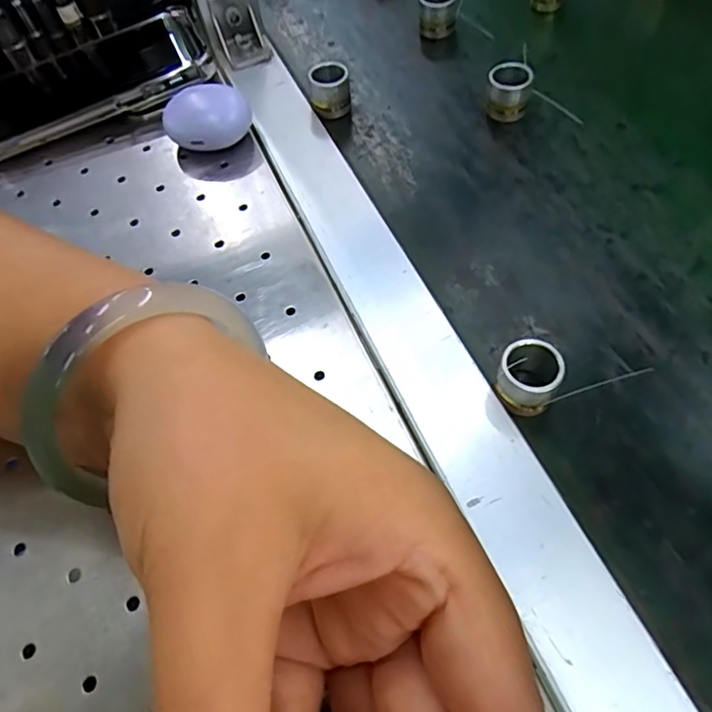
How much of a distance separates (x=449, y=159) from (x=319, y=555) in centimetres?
26.6

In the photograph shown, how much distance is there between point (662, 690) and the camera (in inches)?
7.07

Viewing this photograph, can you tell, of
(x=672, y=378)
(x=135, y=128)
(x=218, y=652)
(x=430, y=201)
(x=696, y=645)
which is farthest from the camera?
(x=135, y=128)

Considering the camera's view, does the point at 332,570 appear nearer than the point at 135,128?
Yes

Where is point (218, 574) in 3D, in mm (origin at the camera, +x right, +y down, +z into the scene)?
(-26, 42, 106)

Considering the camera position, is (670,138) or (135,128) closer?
(670,138)

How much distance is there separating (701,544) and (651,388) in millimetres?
66

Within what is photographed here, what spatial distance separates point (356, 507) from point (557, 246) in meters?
0.217

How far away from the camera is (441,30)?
1.256 ft

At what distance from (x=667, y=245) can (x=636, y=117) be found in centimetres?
10.6

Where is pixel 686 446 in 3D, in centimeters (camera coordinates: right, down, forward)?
(13.5, 3.7, 22.8)

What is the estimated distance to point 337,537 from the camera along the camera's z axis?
0.117 m

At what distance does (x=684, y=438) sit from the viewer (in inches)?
9.04

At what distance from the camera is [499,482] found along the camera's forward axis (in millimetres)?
220

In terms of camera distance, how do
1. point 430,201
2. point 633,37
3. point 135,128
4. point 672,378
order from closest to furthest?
1. point 672,378
2. point 430,201
3. point 135,128
4. point 633,37

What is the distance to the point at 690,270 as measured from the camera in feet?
0.898

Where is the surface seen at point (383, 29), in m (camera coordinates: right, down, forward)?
(0.019, -0.232, 0.397)

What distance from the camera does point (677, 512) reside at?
8.46 inches

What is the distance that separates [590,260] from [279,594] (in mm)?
237

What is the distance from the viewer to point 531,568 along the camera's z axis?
0.666ft

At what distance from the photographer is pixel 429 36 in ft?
1.271

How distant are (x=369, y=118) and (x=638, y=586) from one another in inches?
11.49

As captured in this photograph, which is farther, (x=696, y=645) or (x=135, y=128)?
(x=135, y=128)
